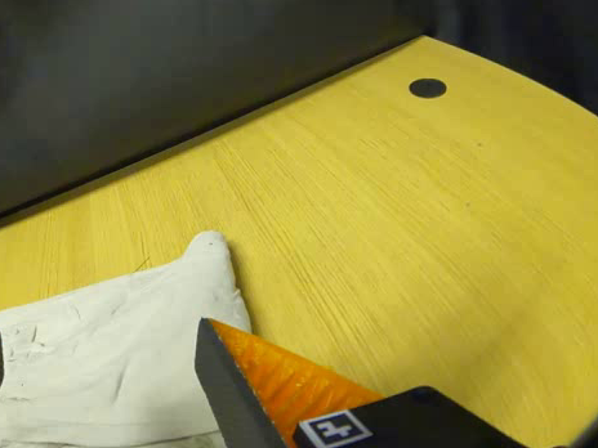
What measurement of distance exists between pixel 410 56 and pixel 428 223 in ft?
1.41

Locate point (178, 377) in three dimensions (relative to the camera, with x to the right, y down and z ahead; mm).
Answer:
(-82, 142, 307)

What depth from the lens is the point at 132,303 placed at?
0.38 metres

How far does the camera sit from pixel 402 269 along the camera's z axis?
373 mm

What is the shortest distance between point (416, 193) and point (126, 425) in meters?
0.36

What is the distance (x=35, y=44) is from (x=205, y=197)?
0.31 metres

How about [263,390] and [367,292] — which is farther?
[367,292]

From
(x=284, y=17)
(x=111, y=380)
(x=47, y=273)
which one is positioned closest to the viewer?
(x=111, y=380)

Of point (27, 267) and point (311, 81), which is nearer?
point (27, 267)

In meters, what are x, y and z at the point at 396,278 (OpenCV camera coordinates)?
(0.092, 0.056, 0.368)

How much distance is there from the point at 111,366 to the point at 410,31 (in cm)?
78.6

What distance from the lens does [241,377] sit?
125 mm

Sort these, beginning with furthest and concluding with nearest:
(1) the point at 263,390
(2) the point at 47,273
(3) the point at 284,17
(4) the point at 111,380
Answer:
(3) the point at 284,17 > (2) the point at 47,273 > (4) the point at 111,380 > (1) the point at 263,390

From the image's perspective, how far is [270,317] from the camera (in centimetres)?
36.1

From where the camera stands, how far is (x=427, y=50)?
0.68 metres

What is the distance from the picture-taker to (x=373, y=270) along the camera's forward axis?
380 mm

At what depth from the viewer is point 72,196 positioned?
55.6cm

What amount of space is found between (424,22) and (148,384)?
2.692 ft

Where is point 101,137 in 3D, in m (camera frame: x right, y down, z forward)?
(-0.281, -0.142, 0.532)

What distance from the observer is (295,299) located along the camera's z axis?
37.1cm

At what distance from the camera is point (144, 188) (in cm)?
53.8

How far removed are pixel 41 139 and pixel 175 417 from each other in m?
0.45
